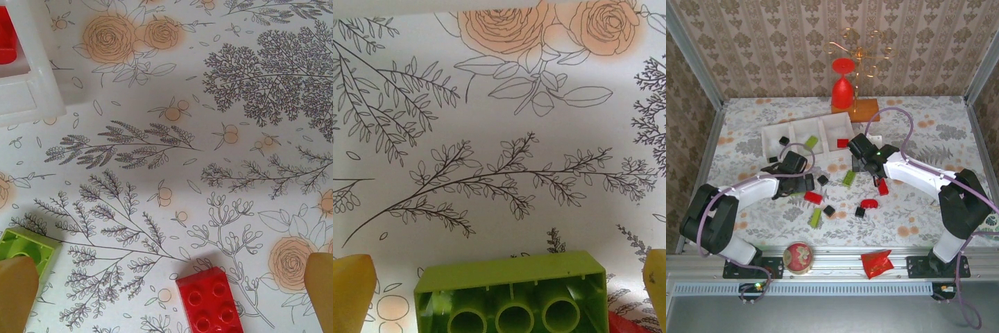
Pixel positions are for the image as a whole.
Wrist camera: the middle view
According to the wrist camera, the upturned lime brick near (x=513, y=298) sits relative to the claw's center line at 1.1cm down.
